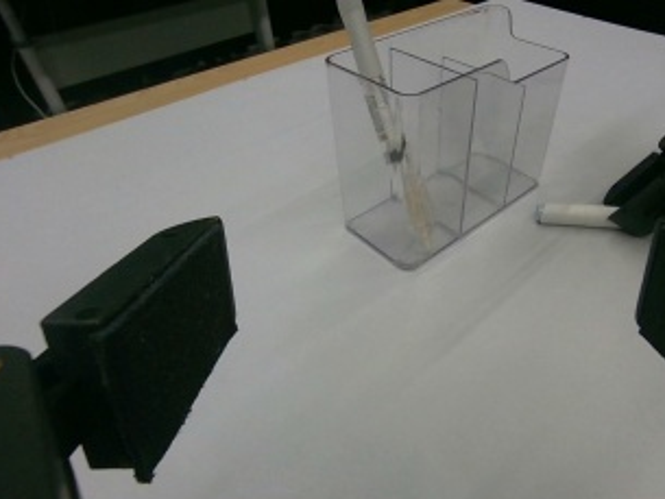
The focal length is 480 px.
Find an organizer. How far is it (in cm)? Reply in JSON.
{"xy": [469, 88], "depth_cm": 21.4}
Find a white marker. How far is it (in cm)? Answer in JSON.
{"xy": [576, 214], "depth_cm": 28.5}
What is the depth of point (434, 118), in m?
0.208
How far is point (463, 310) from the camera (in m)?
0.243
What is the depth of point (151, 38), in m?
1.567
